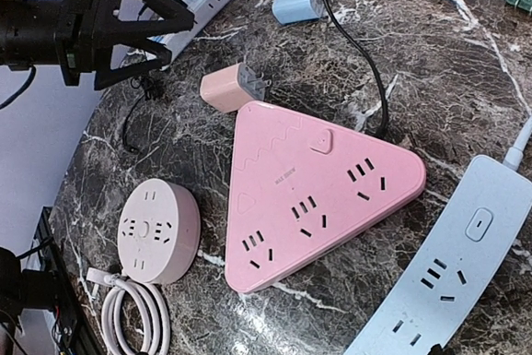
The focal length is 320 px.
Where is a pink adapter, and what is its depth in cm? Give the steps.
Position in the image: (314, 181)
Edges: (230, 195), (395, 210)
Size in pixels = sqrt((395 - 230)^2 + (210 - 195)^2) = 166 px
Physical size ≈ 11.0 cm
Distance from the camera = focal length * physical size / size in pixels = 320 * 11.0 / 166 = 21.2 cm
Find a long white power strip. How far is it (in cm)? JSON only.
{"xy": [461, 254], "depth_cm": 15.0}
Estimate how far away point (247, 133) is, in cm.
21.4
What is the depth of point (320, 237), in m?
0.190
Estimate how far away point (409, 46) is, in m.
0.216
